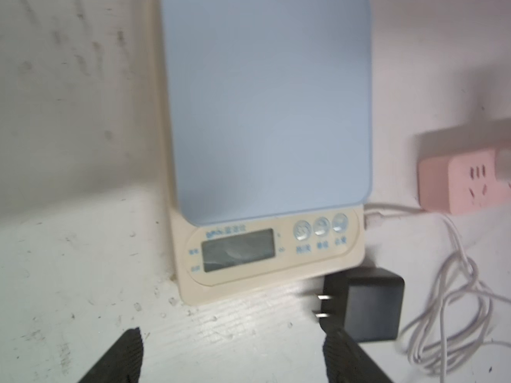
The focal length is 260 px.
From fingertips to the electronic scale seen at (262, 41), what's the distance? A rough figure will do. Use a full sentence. The electronic scale seen at (262, 41) is located 14 cm from the end effector's fingertips.
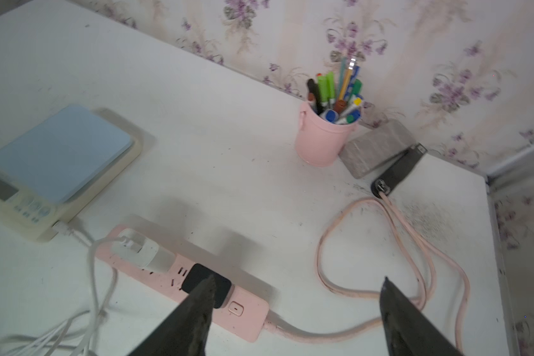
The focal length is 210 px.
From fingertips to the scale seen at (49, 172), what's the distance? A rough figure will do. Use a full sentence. The scale seen at (49, 172) is located 40 cm from the end effector's fingertips.
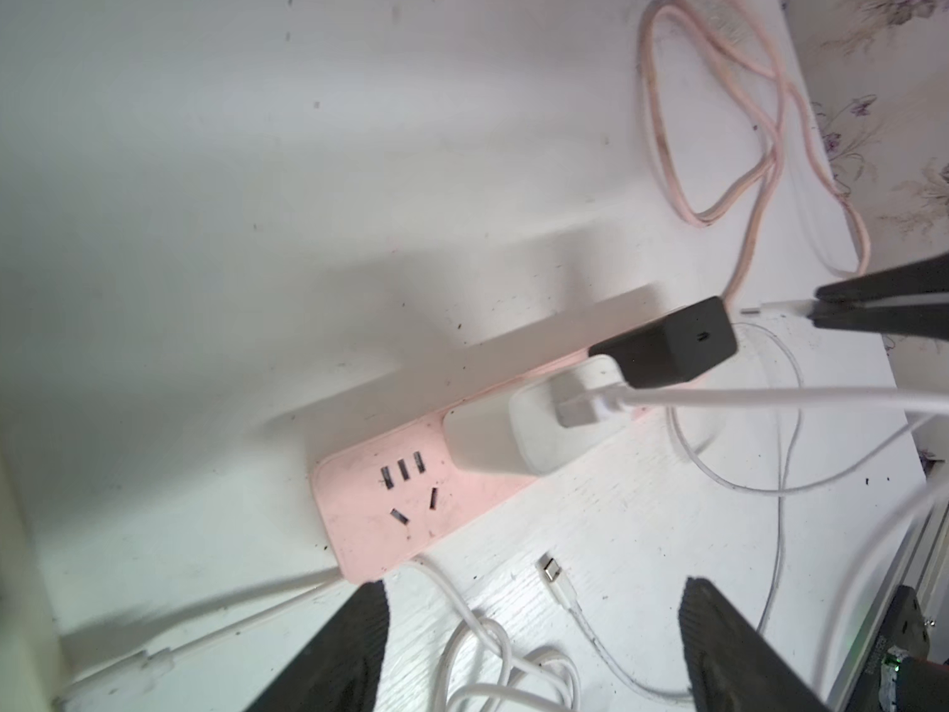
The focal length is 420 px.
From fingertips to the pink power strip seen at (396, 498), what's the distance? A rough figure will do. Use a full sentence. The pink power strip seen at (396, 498) is located 8 cm from the end effector's fingertips.
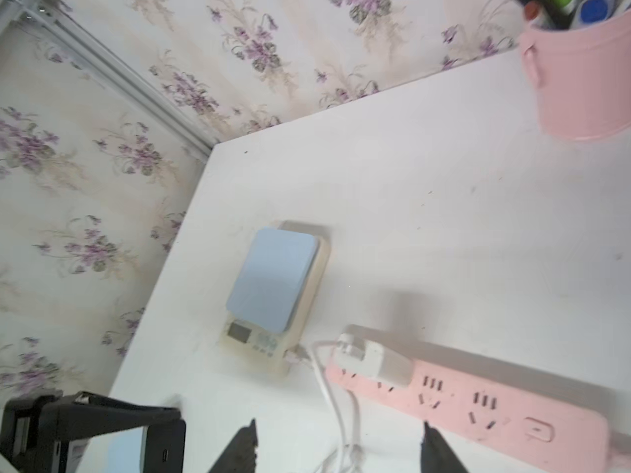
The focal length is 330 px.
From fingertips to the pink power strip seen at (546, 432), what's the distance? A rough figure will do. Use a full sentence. The pink power strip seen at (546, 432) is located 21 cm from the end effector's fingertips.
